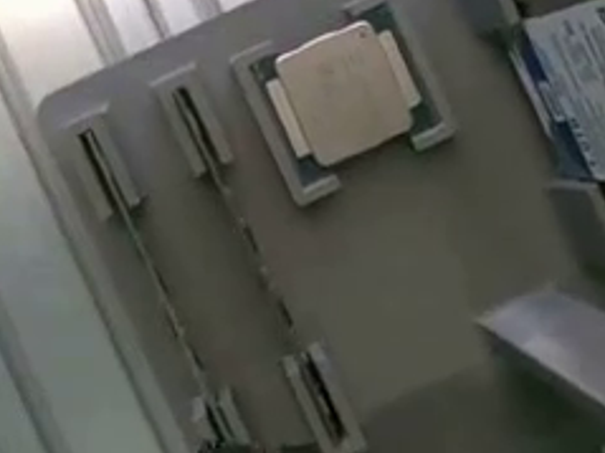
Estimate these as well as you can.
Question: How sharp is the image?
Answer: Somewhat blurry and low resolution

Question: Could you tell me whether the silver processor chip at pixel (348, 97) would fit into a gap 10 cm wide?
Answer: yes

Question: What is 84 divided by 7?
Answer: 84 divided by 7 is 12.

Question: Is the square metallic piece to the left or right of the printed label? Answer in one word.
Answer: Left

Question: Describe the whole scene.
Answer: A grey fixture holds computer parts, seen at a tilt from above. A square silver processor sits in a bracket near the top, and two long thin pieces stand edge-on in slotted holders to its left. Part of a printed label shows at the right edge, and a pale ridged surface is visible on the left.

